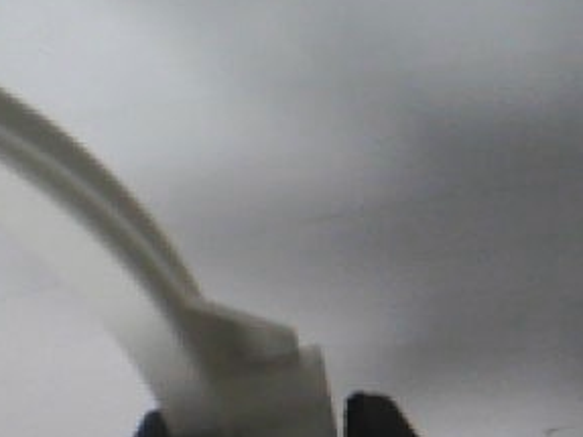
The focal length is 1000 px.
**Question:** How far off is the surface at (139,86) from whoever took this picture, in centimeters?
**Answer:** ~18.3 centimeters

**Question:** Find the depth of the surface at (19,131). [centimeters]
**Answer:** ~12.4 centimeters

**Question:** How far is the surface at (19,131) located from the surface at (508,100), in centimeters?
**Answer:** ~9.4 centimeters

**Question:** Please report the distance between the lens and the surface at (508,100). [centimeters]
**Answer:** ~18.1 centimeters

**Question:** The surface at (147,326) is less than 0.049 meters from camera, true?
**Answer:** no

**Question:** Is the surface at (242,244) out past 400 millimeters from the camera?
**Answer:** no

